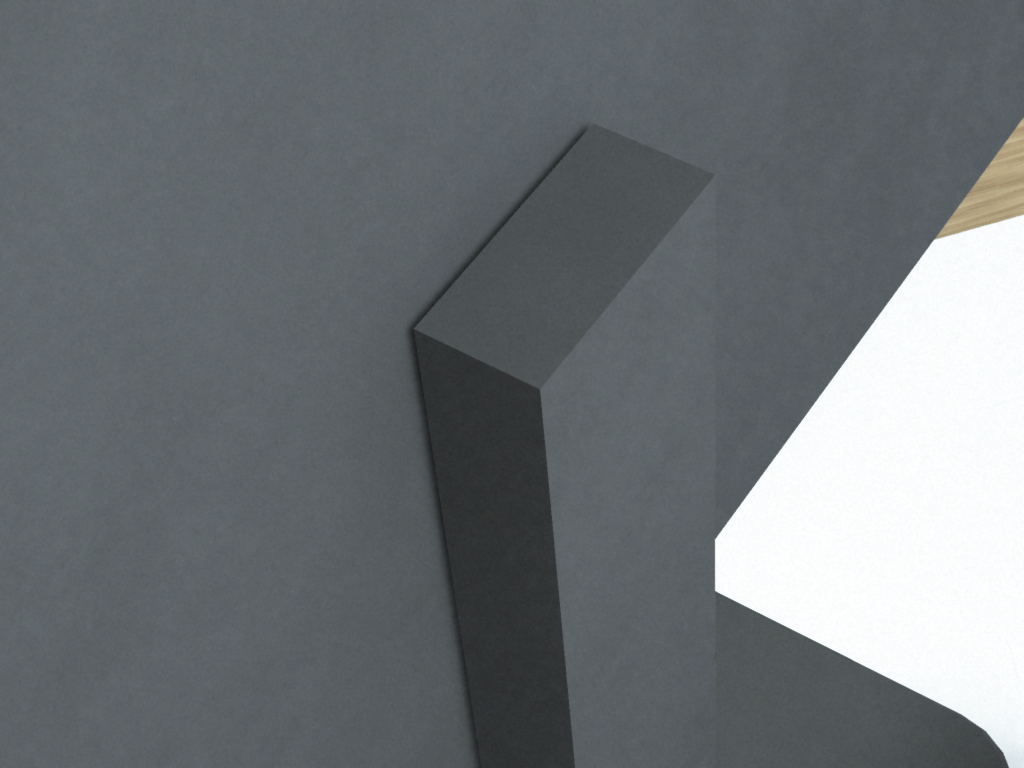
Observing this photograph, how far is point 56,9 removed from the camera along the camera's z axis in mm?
279

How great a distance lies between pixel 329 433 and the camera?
38.3cm

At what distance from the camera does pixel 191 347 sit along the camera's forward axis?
1.103 feet

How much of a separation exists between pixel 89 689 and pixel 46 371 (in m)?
0.06

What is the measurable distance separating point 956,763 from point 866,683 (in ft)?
0.11

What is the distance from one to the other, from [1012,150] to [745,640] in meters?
1.16

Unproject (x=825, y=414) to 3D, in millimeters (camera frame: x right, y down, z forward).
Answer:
(96, 9, 726)

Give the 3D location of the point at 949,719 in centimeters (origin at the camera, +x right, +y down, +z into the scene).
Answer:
(11.9, 9.1, 64.5)

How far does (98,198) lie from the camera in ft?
0.99

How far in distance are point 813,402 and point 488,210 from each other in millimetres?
224

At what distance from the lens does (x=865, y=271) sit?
1.959 feet

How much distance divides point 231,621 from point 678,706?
164 mm

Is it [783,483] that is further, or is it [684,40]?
[783,483]

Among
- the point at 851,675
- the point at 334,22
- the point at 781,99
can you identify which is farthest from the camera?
the point at 851,675

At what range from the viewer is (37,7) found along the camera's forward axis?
0.28 metres

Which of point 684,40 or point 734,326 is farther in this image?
point 734,326

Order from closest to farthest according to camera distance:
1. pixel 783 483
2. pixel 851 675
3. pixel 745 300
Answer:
pixel 745 300 < pixel 851 675 < pixel 783 483

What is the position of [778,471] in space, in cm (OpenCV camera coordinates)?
(8.0, 2.6, 71.4)

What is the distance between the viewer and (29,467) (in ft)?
1.03

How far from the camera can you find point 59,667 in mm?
341

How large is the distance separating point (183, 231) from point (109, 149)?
0.98 inches

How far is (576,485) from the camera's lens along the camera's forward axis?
0.41 meters

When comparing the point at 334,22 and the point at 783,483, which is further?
the point at 783,483
